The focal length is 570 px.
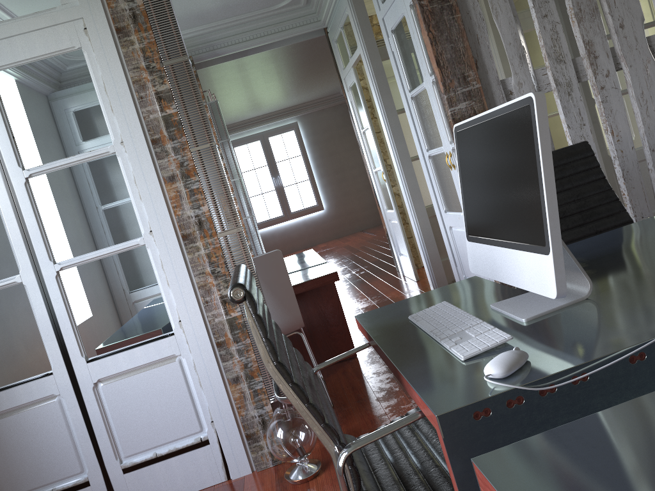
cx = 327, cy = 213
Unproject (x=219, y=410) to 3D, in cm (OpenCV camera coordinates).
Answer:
(-49, 89, 258)

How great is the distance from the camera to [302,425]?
2.35m

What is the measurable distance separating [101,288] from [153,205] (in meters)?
0.44

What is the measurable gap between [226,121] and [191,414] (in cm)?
937

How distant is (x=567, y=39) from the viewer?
416 cm

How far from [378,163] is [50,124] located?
3608mm

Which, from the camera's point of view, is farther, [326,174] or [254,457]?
[326,174]

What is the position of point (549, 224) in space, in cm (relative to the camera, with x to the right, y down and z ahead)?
(44, 2, 112)

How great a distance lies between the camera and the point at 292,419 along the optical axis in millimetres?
2362

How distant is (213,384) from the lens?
257 centimetres

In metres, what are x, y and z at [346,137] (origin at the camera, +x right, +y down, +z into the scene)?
(0.41, -1.67, 12.39)

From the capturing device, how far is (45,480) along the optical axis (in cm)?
252

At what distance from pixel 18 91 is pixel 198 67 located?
3838 millimetres

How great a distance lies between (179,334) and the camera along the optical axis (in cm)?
256

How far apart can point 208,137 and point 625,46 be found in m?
2.02

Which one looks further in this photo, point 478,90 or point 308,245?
point 308,245

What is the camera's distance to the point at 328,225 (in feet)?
40.6

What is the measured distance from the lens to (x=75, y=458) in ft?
8.31

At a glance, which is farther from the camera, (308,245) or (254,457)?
(308,245)

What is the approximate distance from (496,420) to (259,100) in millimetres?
9753

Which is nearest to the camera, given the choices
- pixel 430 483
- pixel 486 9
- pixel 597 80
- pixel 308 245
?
pixel 430 483

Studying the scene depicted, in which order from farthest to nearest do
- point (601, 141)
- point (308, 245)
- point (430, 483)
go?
1. point (308, 245)
2. point (601, 141)
3. point (430, 483)

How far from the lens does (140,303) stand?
2.56 m
